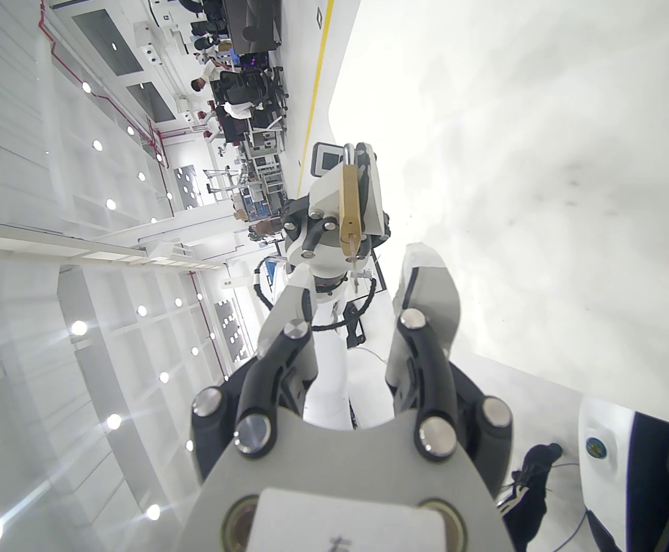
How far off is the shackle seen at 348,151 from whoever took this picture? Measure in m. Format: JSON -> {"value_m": 0.151}
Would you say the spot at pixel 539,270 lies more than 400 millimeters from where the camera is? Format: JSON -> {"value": false}
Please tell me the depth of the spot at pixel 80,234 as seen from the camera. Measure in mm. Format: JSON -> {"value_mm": 3366}
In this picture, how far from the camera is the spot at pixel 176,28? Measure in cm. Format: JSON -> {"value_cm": 316.5}
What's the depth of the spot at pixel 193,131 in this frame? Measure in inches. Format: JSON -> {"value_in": 237.3}
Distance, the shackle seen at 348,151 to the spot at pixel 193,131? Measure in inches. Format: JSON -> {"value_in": 304.7}
